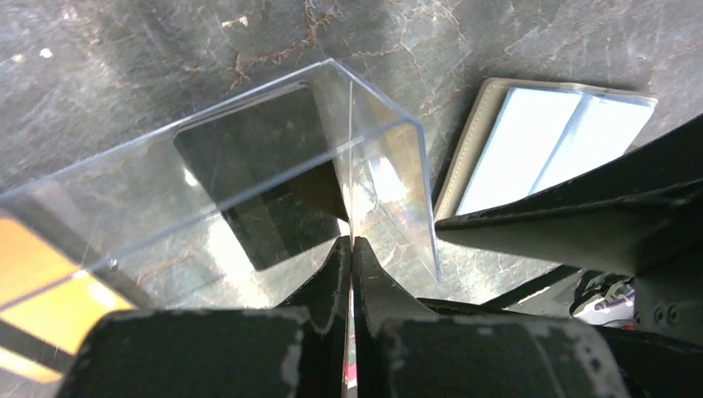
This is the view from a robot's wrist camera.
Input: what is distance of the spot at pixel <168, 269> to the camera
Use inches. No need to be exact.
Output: 7
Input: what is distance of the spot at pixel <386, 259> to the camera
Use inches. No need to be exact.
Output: 10
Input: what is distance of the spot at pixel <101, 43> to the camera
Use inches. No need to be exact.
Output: 4
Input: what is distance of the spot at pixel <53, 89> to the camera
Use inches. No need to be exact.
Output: 5
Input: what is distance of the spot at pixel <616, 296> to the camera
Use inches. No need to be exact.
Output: 18
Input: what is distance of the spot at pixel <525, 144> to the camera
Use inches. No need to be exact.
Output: 8
